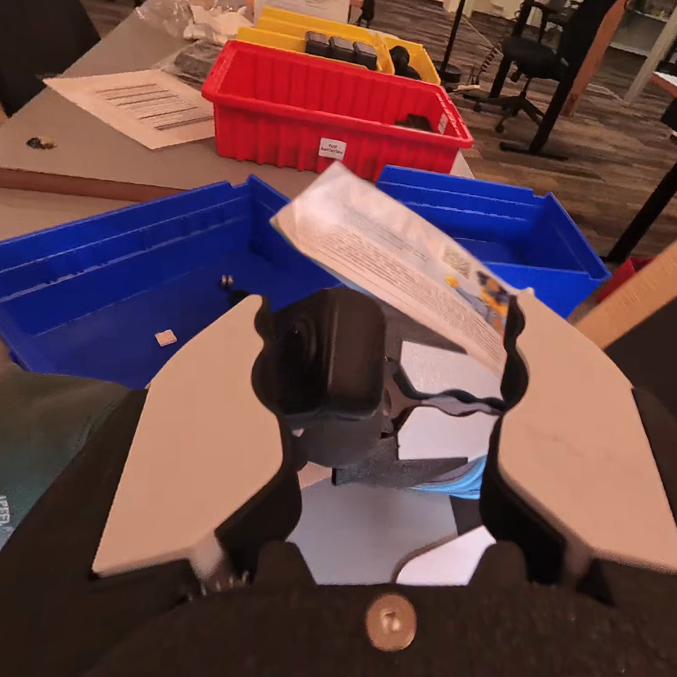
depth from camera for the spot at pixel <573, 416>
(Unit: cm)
Roughly 7.7 cm

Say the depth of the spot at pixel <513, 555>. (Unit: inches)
Roughly 2.3 in

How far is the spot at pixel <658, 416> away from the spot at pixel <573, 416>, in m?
Roughly 0.017 m

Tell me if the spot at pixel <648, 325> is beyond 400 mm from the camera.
No

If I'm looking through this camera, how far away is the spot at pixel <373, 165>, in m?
Roughly 0.702 m

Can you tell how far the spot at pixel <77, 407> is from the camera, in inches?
Roughly 10.7 in

